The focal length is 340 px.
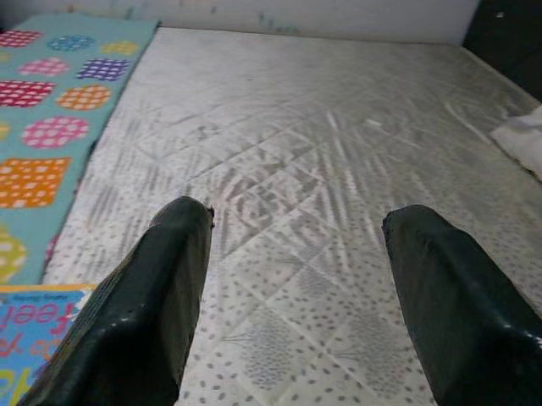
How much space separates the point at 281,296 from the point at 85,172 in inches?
16.97

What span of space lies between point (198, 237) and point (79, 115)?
82.6 centimetres

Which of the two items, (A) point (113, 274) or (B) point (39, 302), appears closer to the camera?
(A) point (113, 274)

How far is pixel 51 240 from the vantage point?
0.519m

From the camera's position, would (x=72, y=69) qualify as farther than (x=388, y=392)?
Yes

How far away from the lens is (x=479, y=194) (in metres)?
0.691

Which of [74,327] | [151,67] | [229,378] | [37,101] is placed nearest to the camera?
[74,327]

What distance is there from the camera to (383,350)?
0.437 meters

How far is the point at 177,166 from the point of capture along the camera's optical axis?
674 mm

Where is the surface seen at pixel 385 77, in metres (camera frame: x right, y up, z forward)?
(0.359, 0.384, 1.077)

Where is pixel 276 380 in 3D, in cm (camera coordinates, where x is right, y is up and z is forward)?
(0.7, -20.8, 40.1)

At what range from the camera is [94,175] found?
63.6 centimetres

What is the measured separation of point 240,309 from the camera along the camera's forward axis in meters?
0.463

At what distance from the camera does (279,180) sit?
668mm

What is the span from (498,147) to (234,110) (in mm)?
645

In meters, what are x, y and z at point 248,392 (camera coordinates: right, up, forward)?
(-0.025, -0.216, 0.390)

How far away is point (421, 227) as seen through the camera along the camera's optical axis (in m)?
0.083

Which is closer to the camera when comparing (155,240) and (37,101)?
(155,240)

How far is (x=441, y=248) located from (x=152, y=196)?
0.586 m

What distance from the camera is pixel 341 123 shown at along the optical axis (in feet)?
2.776

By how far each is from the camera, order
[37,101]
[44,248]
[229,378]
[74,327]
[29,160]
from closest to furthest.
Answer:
1. [74,327]
2. [229,378]
3. [44,248]
4. [29,160]
5. [37,101]

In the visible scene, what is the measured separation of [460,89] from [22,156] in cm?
115.3

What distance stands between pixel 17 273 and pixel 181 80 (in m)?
0.645
